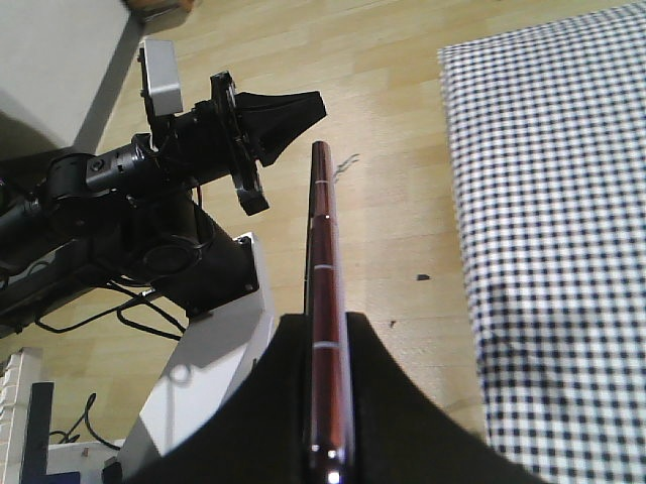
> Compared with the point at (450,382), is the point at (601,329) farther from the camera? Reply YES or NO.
NO.
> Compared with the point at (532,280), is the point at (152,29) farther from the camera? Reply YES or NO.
YES.
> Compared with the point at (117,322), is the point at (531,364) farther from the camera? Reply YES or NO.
NO.
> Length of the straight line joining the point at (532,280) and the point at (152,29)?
2.5 m.
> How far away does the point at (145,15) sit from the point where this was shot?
2.7 m.
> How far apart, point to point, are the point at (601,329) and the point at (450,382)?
0.6 m.
